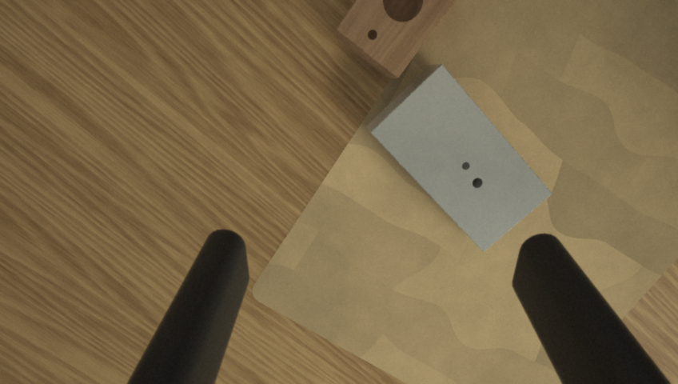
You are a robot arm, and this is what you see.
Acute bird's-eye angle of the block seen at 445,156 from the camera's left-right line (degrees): 46
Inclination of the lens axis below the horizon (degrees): 75
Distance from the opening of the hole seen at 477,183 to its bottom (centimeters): 1
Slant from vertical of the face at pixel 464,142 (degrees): 90
